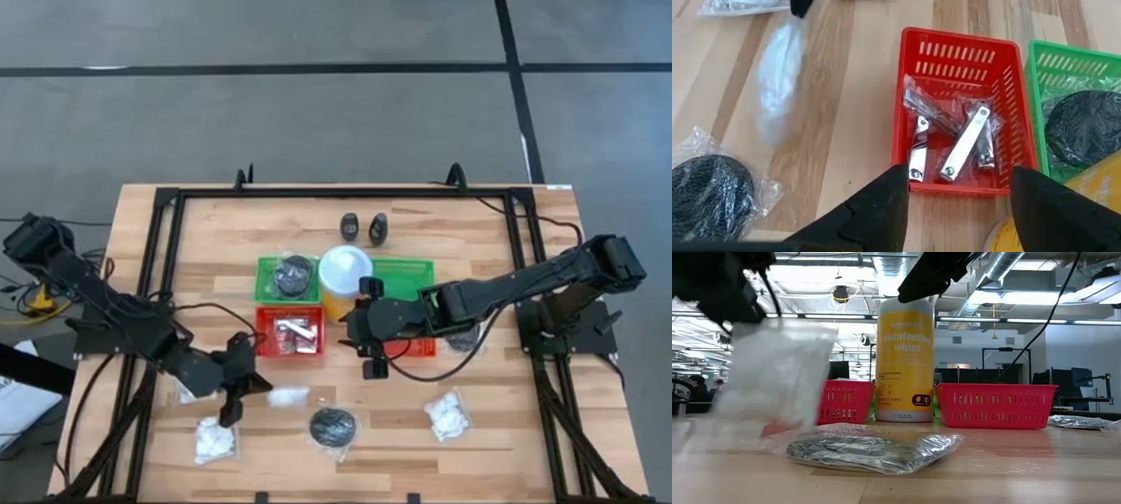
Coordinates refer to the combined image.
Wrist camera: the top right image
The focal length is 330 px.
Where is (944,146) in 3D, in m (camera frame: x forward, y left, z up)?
(0.305, -0.046, -0.019)

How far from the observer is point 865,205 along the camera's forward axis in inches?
2.93

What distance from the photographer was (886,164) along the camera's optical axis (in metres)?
0.296

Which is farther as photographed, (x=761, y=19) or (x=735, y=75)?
(x=761, y=19)

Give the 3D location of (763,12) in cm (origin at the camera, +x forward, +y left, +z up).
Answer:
(35.2, 13.9, 11.9)

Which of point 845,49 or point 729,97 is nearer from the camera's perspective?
point 729,97

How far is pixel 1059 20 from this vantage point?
40.9cm

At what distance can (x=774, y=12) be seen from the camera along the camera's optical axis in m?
0.366

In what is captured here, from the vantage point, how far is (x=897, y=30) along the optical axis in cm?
37.2

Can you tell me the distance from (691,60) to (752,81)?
62 millimetres

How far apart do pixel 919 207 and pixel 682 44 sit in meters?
0.279

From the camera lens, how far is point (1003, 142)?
297 millimetres

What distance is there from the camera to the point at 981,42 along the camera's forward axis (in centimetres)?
30.3

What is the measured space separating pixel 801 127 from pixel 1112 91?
288 millimetres

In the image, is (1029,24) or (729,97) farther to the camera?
(1029,24)

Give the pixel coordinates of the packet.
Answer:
(779, 69)

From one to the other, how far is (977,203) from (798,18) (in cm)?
21.3

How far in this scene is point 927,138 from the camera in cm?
30.0
